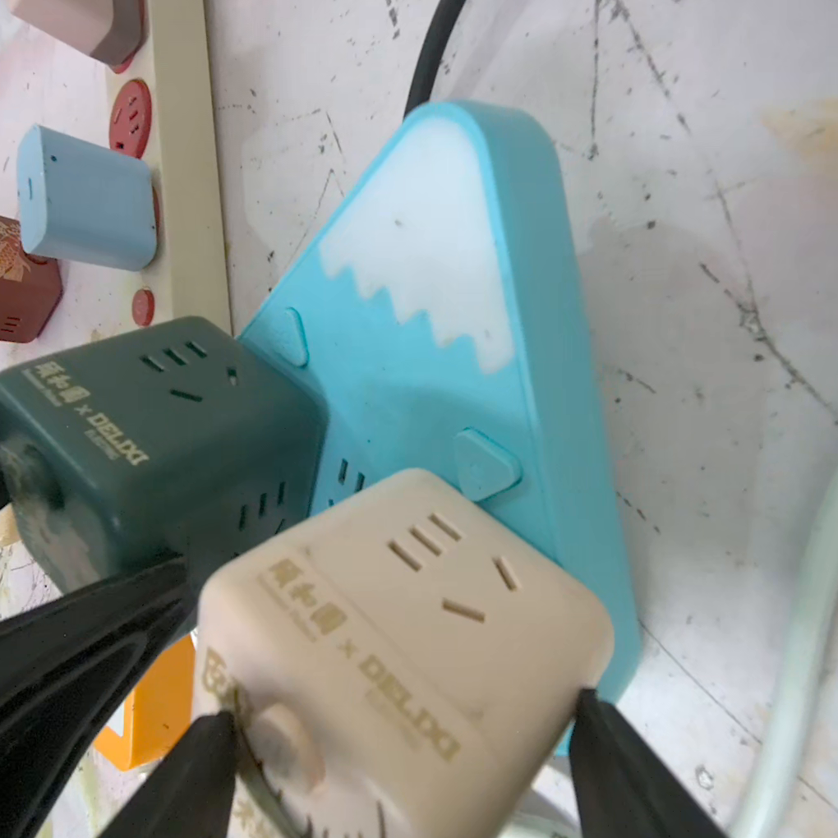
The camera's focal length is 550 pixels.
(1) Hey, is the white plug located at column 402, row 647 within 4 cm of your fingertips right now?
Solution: yes
